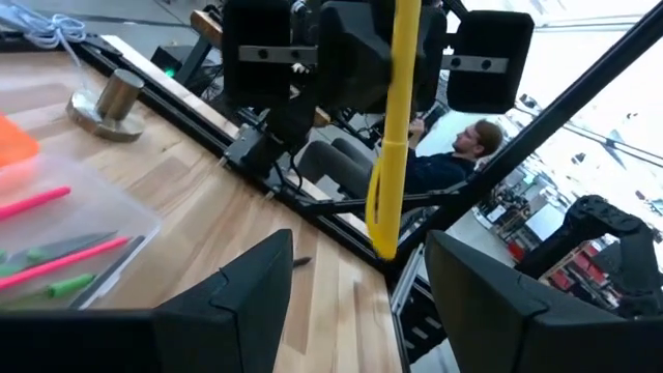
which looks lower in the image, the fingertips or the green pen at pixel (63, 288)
The green pen at pixel (63, 288).
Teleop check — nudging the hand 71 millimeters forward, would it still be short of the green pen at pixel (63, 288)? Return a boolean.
True
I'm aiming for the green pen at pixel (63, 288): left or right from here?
Left.
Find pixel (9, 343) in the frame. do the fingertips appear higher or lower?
Higher.
